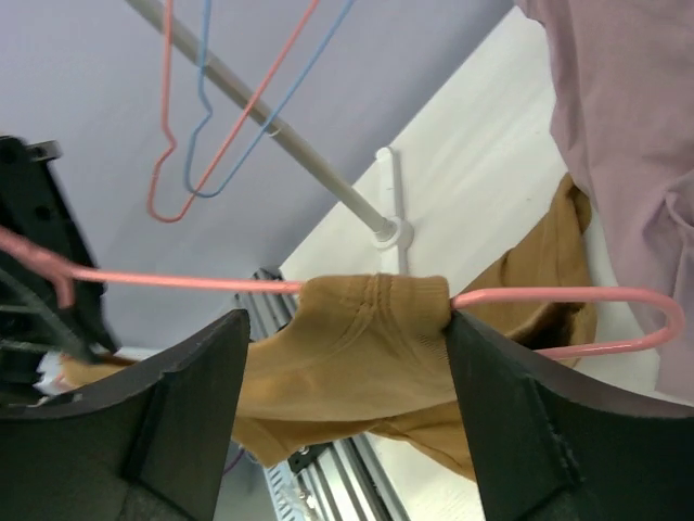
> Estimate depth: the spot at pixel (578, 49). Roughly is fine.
38 centimeters
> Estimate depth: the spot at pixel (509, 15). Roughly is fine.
73 centimeters
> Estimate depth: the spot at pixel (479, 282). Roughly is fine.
51 centimeters
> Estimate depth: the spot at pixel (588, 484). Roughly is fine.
6 centimeters
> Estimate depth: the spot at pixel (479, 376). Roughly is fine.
11 centimeters
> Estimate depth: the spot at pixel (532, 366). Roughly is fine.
9 centimeters
